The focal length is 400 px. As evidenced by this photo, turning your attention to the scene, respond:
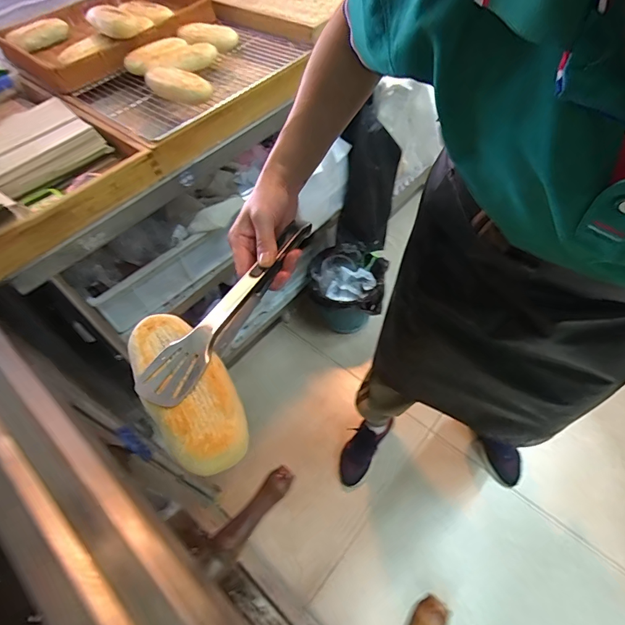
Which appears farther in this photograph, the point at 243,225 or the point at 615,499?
the point at 615,499

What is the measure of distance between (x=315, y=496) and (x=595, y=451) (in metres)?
0.80

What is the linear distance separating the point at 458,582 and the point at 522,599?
157mm

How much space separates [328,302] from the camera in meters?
1.29

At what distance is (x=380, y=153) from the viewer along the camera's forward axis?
3.555 feet

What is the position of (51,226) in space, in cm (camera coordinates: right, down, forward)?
(-39.2, -12.9, 58.5)

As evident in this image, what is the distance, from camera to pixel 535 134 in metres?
0.23

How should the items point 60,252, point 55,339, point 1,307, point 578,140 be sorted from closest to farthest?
point 578,140, point 60,252, point 1,307, point 55,339

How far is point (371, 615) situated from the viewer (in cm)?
97.5

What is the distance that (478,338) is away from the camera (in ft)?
2.18

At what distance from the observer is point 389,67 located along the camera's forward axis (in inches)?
11.23

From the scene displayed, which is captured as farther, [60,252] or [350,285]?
[350,285]

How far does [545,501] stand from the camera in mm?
1109

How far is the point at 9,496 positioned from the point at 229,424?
5.84 inches

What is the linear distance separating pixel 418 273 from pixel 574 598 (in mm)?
983

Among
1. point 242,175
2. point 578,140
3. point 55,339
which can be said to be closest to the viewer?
point 578,140

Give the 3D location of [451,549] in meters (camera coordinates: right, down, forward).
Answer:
(0.373, 0.633, 1.075)

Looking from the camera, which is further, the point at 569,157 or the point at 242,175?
the point at 242,175

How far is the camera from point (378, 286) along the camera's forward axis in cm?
125.9

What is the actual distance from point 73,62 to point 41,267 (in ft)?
1.57

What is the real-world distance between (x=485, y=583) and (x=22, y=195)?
133.7 cm

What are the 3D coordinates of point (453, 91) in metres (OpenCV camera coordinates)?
(0.088, -0.139, 0.246)

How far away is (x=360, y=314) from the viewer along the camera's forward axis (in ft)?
4.33
